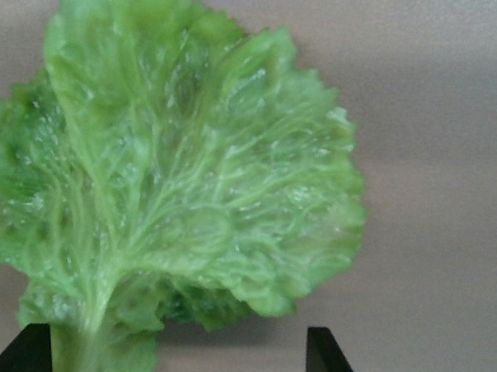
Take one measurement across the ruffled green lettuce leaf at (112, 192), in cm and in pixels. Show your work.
Real size ≈ 10.9 cm
Opposite edges: (2, 263), (307, 70)
Size in the image = √((307 - 2)² + (263 - 70)²) = 361 px
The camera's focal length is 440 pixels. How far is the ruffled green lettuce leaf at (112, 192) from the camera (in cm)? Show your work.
Depth = focal length · real size / size in the image = 440 · 10.9 / 361 = 13.3 cm
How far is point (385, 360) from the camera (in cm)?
17.4
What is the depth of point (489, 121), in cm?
13.9
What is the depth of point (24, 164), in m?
0.140
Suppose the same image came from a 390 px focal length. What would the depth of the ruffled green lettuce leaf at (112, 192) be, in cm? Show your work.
Depth = focal length · real size / size in the image = 390 · 10.9 / 361 = 11.8 cm
